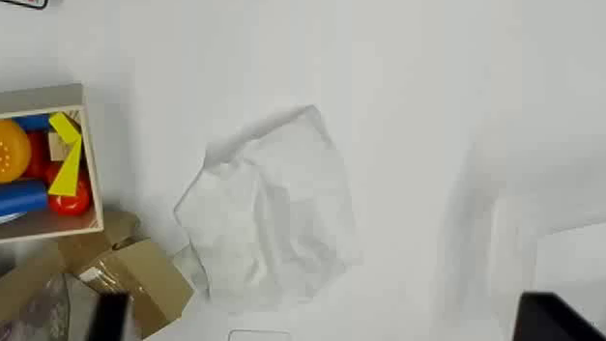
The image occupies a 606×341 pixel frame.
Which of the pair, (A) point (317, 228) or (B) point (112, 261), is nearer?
(B) point (112, 261)

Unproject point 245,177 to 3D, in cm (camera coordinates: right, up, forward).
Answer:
(-6.3, -0.7, 76.7)

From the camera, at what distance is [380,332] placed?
0.918 metres

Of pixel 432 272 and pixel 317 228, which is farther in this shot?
pixel 432 272

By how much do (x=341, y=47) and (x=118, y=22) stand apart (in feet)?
0.740

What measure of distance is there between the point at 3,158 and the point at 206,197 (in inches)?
8.73

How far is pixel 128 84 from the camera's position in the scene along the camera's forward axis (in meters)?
0.695

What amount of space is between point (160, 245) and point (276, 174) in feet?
0.497

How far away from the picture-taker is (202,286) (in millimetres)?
815

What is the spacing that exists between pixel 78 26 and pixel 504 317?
2.097 feet

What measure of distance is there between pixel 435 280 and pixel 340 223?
161mm

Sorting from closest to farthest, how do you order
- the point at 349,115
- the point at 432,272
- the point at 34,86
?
the point at 34,86, the point at 349,115, the point at 432,272

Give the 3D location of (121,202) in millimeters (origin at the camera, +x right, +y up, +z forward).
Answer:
(-195, -33, 745)

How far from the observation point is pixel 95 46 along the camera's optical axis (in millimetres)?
671

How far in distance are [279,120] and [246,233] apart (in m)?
0.133

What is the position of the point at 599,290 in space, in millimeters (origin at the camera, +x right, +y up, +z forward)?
(375, -157, 976)

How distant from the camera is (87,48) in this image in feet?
2.195

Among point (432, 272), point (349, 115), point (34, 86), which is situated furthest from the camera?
point (432, 272)

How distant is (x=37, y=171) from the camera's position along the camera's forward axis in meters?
0.662

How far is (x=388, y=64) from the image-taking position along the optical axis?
0.766m

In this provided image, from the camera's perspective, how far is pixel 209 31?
0.699 meters

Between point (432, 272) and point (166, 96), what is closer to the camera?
point (166, 96)

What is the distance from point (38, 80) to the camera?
2.191 feet
